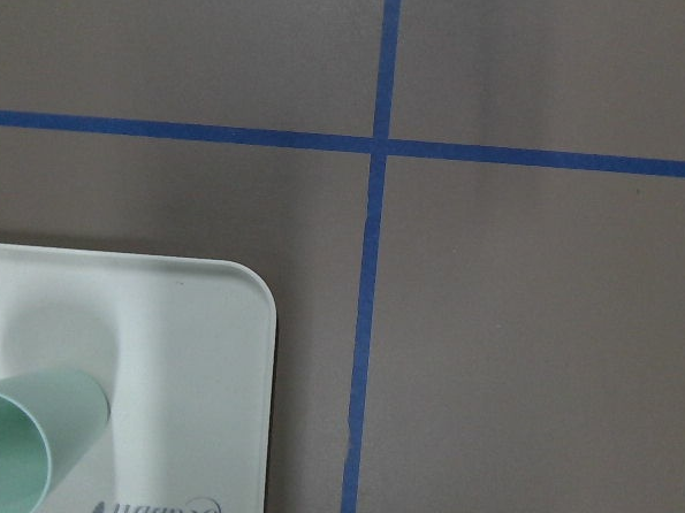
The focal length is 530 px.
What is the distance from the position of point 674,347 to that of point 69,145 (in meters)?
0.411

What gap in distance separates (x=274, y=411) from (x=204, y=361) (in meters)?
0.056

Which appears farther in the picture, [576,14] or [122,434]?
[122,434]

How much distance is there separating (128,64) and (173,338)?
0.583 ft

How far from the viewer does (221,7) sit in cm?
33.6

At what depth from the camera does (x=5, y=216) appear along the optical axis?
0.350 metres

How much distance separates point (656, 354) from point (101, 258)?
1.193ft

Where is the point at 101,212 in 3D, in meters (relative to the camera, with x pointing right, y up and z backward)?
(-0.156, 0.029, -0.347)

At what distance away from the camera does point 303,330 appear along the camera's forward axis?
0.347 m

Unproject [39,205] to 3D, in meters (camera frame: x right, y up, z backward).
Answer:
(-0.197, 0.033, -0.349)

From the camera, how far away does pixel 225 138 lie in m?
0.341

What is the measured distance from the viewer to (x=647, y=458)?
0.342 meters

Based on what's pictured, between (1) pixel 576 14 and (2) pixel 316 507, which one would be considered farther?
(2) pixel 316 507

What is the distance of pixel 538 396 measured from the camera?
1.125 ft

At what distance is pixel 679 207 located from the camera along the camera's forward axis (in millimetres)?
332

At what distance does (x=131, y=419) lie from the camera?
35.2 centimetres

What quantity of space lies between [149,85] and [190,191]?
72mm

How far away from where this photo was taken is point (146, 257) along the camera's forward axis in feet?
1.104

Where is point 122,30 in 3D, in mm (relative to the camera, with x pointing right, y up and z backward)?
(-139, 143, -340)

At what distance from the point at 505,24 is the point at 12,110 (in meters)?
0.319
